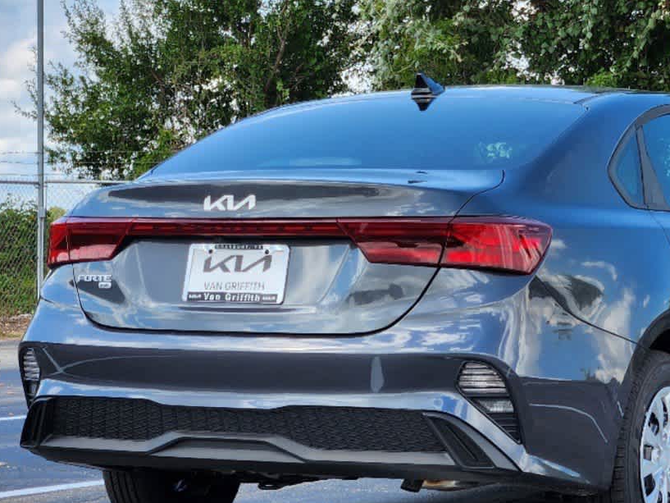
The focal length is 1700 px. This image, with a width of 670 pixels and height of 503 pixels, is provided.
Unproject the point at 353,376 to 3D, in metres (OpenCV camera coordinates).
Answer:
(0.05, 0.37, 5.01)

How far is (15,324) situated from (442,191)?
18135mm

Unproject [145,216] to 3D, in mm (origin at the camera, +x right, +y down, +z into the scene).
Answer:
(-596, -112, 5421)

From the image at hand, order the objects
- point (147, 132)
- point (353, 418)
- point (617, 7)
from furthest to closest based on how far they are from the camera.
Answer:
point (147, 132), point (617, 7), point (353, 418)

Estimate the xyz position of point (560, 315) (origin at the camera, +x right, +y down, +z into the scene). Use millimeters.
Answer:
(683, 194, 5124)

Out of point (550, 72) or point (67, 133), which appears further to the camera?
point (67, 133)

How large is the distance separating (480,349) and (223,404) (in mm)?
804

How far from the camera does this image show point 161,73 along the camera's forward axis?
45430 mm

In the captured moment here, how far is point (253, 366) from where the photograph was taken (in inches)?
201

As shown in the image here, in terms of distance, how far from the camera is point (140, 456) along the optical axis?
535cm

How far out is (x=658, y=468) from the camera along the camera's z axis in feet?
18.4

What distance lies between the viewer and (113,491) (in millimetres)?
6290

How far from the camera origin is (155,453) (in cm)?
531

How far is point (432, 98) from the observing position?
20.3ft

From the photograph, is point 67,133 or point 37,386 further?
point 67,133

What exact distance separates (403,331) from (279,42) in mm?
39939

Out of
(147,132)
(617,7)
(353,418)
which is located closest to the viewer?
(353,418)

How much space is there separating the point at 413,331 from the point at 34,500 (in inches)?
118

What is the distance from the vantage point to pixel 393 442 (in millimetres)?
5000

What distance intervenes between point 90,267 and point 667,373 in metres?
1.93

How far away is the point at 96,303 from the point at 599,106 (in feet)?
6.17

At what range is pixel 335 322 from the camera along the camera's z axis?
5.05m

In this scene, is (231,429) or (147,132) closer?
(231,429)
